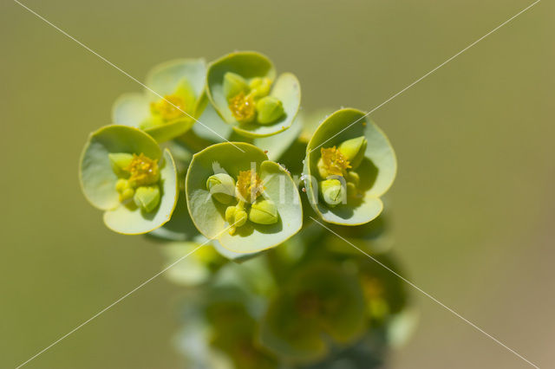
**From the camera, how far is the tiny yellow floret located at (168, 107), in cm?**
5.9 centimetres

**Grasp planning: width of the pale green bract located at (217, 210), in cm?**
1.1 centimetres

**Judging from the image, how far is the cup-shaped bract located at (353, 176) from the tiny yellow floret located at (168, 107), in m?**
0.020 metres

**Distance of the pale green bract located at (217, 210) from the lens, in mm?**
52 millimetres

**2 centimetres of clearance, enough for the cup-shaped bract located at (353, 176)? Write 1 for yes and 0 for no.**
1

